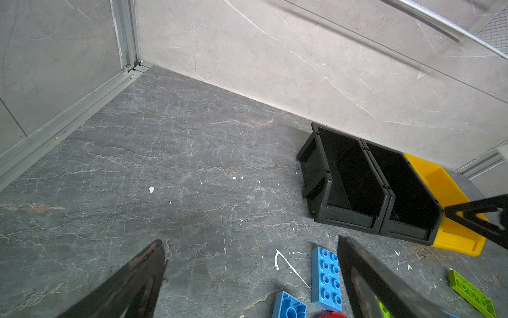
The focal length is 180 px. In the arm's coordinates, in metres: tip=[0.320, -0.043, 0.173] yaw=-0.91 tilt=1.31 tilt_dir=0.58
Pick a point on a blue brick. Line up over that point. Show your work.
Blue brick: pixel (326, 277)
Going straight down, the gripper lands at: (210, 309)
Offset right in the picture ~ 0.150 m
Offset up in the picture ~ 0.033 m
Picture right, in the arm's axes = (cos(yaw), sin(yaw)) = (cos(-0.91), sin(-0.91)) = (0.614, -0.790)
Picture up, in the arm's axes = (-sin(yaw), cos(yaw)) = (0.790, 0.614)
Move = offset right * picture right + offset up * picture up = 0.150 * (0.614, -0.790) + 0.033 * (0.790, 0.614) = (0.118, -0.098) m
New position = tip + move = (0.320, -0.043) + (0.118, -0.098) = (0.438, -0.141) m
Distance to move = sqrt(0.118**2 + (-0.098)**2) = 0.153 m
Lined up already (within 0.02 m)? 0.153 >= 0.02, so no
